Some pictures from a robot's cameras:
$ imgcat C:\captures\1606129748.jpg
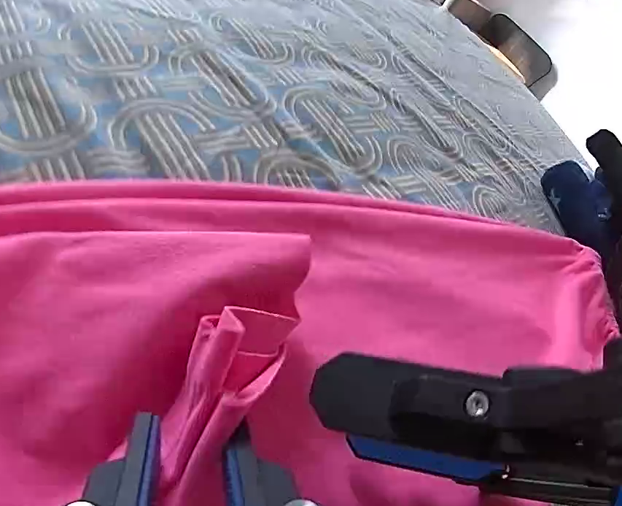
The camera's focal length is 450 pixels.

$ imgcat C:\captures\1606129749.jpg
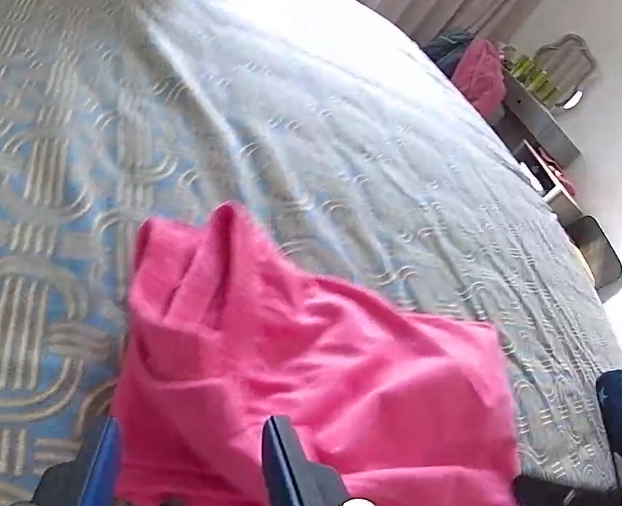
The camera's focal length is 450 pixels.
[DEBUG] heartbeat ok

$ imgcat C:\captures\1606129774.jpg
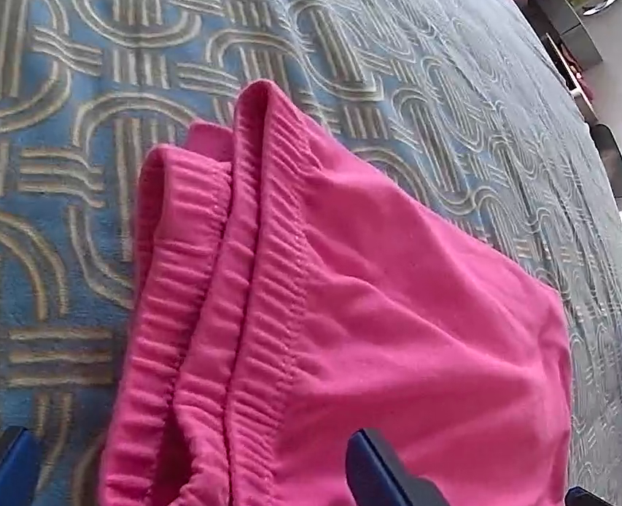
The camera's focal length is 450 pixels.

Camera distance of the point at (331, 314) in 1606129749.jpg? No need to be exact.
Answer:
26 centimeters
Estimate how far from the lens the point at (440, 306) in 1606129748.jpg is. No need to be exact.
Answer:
23 centimeters
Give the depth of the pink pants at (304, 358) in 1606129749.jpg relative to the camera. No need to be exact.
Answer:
23 centimeters
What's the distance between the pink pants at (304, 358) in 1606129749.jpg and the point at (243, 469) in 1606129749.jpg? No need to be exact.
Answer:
8 centimeters
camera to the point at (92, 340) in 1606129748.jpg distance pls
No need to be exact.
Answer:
13 centimeters
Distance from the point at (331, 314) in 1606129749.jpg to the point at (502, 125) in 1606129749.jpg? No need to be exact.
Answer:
238 centimeters
